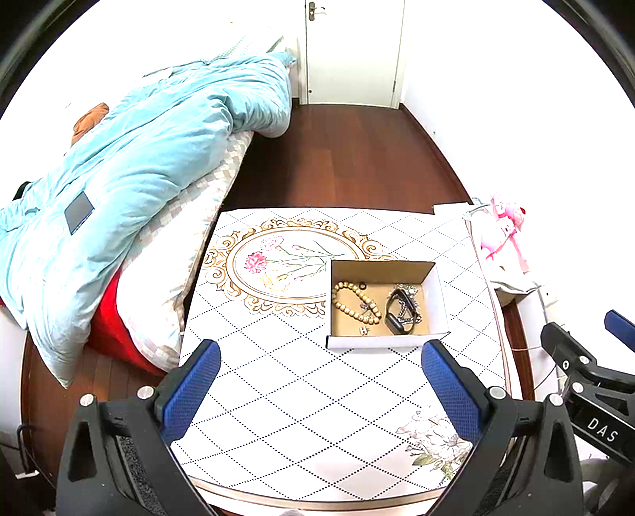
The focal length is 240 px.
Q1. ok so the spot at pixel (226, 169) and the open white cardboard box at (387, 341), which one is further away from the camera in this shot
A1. spot at pixel (226, 169)

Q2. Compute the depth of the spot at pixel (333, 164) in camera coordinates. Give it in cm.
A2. 131

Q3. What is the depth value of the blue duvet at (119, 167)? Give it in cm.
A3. 35

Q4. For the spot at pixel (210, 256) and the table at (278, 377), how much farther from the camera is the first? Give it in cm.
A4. 11

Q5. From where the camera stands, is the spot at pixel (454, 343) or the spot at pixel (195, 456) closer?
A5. spot at pixel (195, 456)

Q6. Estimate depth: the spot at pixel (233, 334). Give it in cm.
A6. 37

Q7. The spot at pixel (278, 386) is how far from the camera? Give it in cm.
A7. 33

